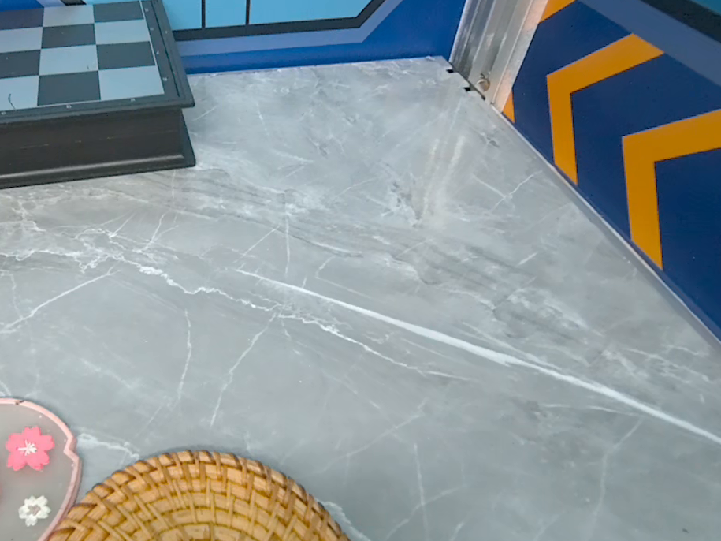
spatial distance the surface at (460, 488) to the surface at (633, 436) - 7 cm
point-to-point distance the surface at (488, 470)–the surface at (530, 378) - 5 cm
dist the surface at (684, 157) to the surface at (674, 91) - 4 cm
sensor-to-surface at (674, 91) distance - 38 cm
